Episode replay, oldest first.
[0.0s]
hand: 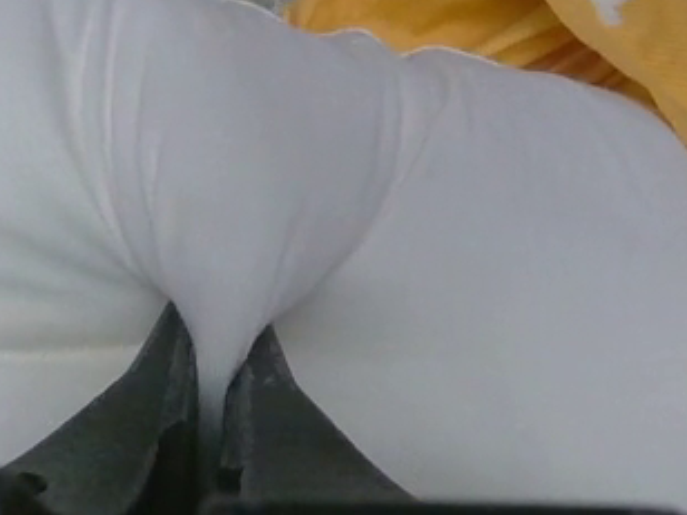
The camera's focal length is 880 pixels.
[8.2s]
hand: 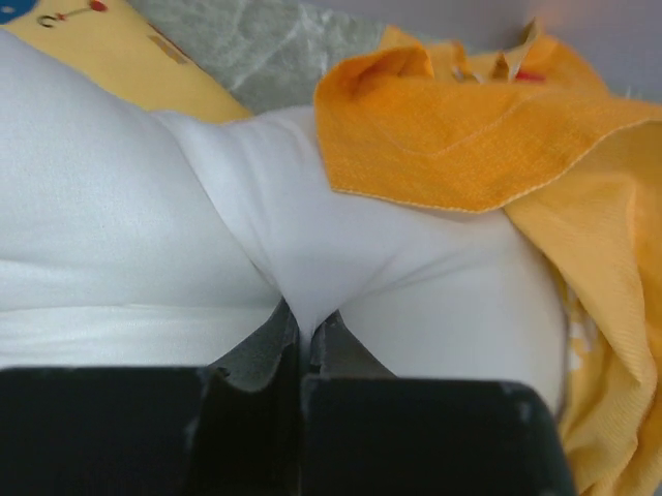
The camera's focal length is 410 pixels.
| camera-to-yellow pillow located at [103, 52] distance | 33.3 centimeters. |
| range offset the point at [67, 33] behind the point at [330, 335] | 22.6 centimeters. |
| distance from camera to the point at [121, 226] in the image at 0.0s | 14.7 centimeters. |
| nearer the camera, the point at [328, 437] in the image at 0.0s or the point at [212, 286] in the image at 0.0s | The point at [328, 437] in the image at 0.0s. |
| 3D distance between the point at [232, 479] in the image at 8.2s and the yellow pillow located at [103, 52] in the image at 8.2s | 38.6 centimeters. |
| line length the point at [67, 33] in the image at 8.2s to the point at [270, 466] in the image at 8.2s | 39.2 centimeters. |
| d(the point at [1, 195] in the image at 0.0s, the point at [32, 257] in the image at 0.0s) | 1.2 centimeters. |
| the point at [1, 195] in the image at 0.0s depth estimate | 14.4 centimeters. |
